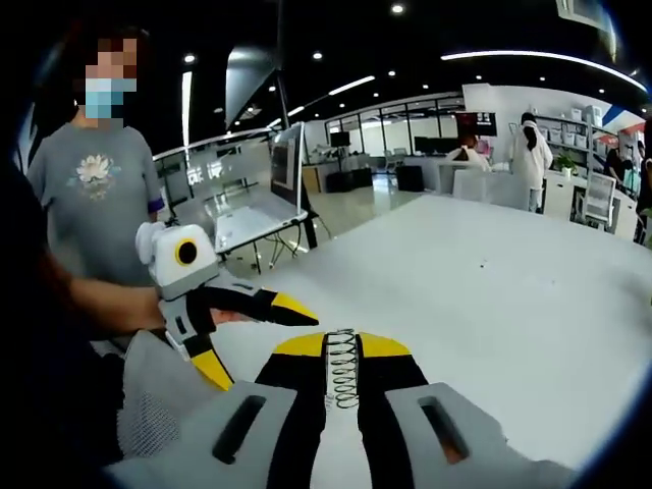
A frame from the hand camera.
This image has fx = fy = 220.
Distance of pixel <339, 161> from the lens? Answer in cm. Digits only.
545.2
Distance of pixel <397, 272> from the lens? Answer in cm. Digits only.
52.4
Distance of pixel <464, 330> from the lens? Answer in cm. Digits only.
31.1
Distance of pixel <286, 130> from the lens? Answer in cm. Digits only.
61.4
Distance of pixel <304, 214> from the lens? Answer in cm. Digits only.
57.3
